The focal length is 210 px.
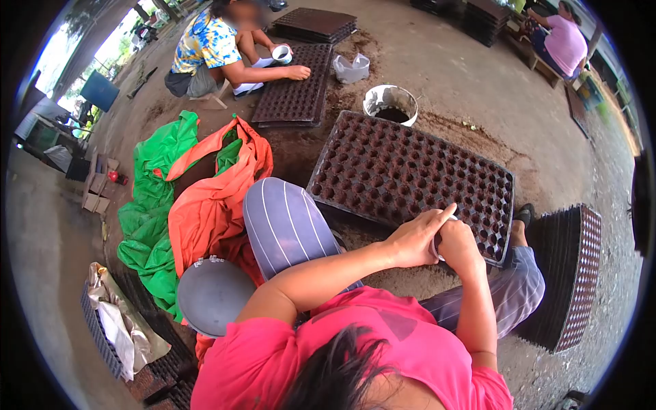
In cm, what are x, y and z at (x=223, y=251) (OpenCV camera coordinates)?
(-42.4, 19.1, 74.8)

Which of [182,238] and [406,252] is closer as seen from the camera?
[406,252]

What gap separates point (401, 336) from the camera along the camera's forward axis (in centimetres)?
21.3

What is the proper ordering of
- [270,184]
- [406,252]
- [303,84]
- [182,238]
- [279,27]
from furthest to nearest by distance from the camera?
[279,27]
[303,84]
[182,238]
[270,184]
[406,252]

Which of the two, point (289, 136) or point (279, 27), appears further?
point (279, 27)

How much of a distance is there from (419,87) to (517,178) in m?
0.72

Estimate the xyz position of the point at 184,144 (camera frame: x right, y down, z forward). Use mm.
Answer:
(-876, -358, 1014)

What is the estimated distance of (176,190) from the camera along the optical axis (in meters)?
1.02

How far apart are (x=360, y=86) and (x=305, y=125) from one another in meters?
0.41

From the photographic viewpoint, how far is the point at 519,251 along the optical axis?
1.426 feet

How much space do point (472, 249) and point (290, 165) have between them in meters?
0.79

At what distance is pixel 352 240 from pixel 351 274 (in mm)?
455

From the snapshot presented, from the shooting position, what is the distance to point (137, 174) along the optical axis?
96.3 cm

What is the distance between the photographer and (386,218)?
19.22 inches

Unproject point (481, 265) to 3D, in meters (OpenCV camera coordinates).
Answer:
(0.266, 0.108, 0.286)

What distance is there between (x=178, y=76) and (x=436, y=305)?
4.682ft

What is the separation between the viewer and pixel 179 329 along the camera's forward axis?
84.4 centimetres

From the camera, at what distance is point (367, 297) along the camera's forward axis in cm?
40.1

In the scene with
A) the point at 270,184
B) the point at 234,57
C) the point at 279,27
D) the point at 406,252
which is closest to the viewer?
the point at 406,252

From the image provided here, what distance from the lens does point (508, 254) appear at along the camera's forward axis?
0.45 metres

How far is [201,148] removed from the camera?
98.9 cm

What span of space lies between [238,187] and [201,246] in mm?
254
